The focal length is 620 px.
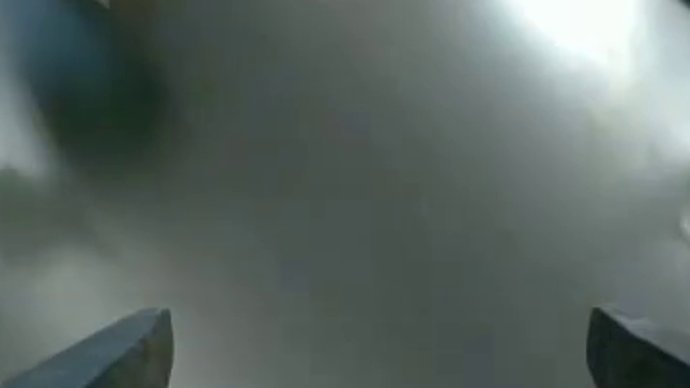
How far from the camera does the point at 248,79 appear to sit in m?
0.466

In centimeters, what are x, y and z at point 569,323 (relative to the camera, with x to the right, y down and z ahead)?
(13.8, 8.0, 38.0)

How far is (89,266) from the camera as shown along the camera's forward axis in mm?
385

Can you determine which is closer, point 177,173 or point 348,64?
point 177,173

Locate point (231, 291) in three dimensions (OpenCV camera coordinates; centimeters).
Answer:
(-6.9, 5.9, 38.1)

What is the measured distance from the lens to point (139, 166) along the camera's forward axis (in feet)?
1.390

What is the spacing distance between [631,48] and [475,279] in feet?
0.806

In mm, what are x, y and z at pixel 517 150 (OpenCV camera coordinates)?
(121, -30, 445)

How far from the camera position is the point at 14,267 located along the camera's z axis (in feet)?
1.254

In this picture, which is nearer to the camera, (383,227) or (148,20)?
(383,227)

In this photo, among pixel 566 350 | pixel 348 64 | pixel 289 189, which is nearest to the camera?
pixel 566 350

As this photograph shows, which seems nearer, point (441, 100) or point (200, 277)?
point (200, 277)

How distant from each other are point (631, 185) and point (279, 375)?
27.2 cm

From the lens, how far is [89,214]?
1.324 feet

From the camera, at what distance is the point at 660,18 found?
1.709 ft

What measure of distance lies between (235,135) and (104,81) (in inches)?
4.23

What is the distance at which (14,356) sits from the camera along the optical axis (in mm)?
354

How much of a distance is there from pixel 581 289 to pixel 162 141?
29.3cm

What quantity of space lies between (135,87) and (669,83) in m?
0.400

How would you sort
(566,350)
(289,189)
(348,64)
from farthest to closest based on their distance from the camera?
1. (348,64)
2. (289,189)
3. (566,350)

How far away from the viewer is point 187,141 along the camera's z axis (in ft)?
1.429

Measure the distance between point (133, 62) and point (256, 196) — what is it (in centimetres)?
15.0

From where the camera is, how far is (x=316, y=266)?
0.392 m
